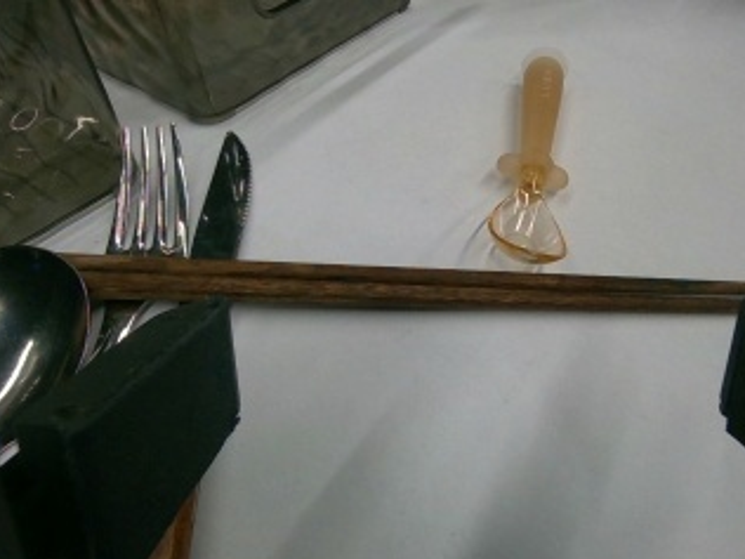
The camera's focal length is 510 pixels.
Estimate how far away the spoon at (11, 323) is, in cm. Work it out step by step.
Physical size ≈ 4.4 cm
Edges: (11, 246), (11, 418)
Apparent size = 418 − 246 = 172 px
Distance = focal length × physical size ÷ apparent size = 510 × 4.4 ÷ 172 = 13.0 cm
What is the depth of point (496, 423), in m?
0.139
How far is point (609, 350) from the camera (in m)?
0.157
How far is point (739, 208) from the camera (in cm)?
20.6
